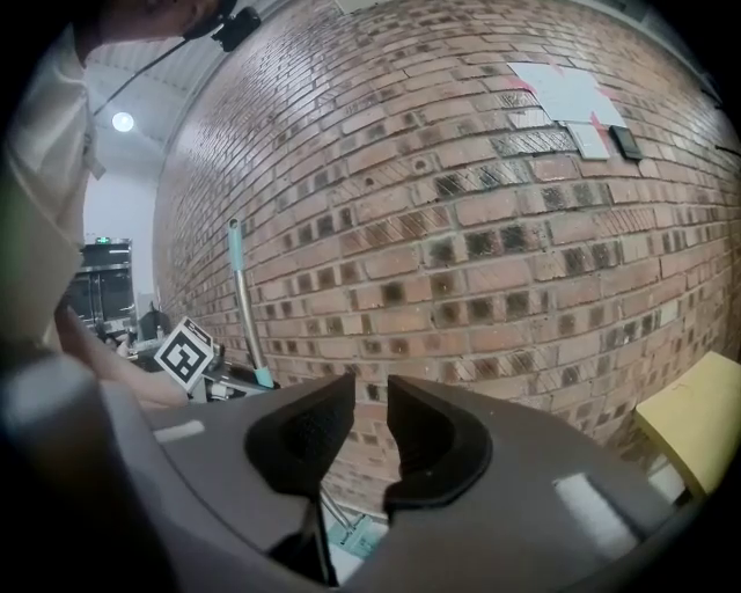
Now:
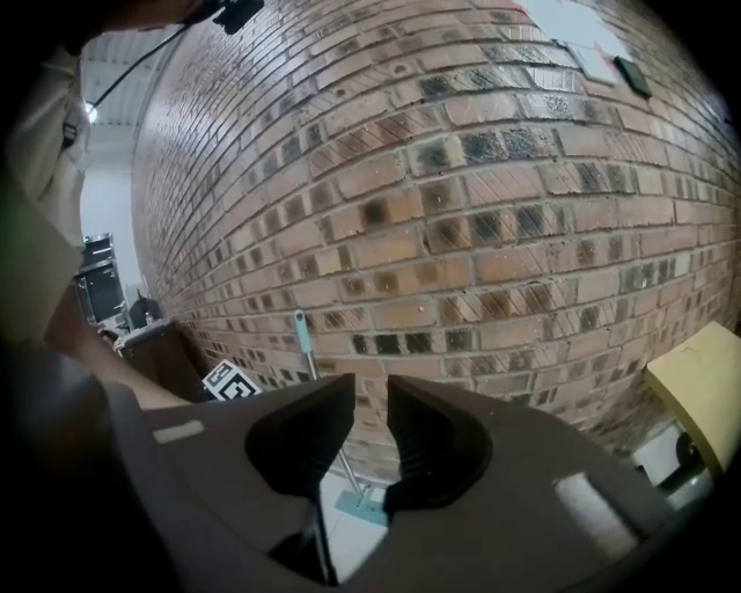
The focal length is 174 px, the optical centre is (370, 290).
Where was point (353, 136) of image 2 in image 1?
[379, 226]
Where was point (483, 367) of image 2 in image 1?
hidden
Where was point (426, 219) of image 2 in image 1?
[434, 301]
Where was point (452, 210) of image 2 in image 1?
[454, 296]
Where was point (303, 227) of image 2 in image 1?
[333, 294]
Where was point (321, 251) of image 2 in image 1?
[346, 316]
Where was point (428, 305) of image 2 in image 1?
[432, 366]
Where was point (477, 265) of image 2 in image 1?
[472, 338]
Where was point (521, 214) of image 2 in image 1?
[510, 299]
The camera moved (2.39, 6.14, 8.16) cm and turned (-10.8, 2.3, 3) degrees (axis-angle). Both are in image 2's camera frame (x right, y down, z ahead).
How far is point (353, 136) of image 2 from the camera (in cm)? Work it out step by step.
Same point in image 1: (379, 226)
Lens distortion: too large to triangulate
Depth by eye ≈ 23.4 cm
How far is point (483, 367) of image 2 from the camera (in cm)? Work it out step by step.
Same point in image 1: hidden, so can't triangulate
Depth by eye ≈ 28.2 cm
